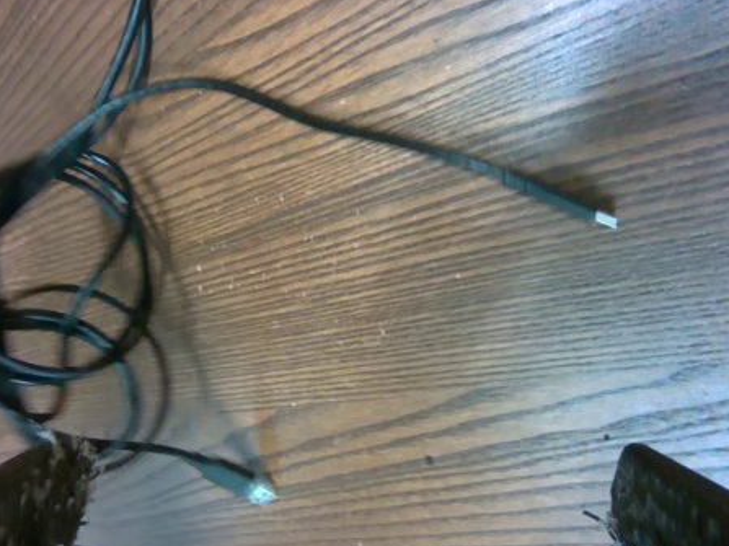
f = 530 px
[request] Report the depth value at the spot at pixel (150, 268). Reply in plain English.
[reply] The depth of the spot at pixel (150, 268) is 27 cm.
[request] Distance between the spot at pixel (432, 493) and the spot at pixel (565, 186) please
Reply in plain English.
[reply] Between the spot at pixel (432, 493) and the spot at pixel (565, 186), the distance is 15 cm.
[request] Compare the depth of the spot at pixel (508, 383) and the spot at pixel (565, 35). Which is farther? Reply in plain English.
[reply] Comparing how far the spot at pixel (508, 383) and the spot at pixel (565, 35) are from the camera, the farther is the spot at pixel (508, 383).
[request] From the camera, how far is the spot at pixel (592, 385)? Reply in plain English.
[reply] From the viewpoint of this photo, the spot at pixel (592, 385) is 19 cm away.
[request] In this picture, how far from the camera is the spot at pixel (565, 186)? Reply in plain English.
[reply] Seen from the camera, the spot at pixel (565, 186) lies at a depth of 17 cm.
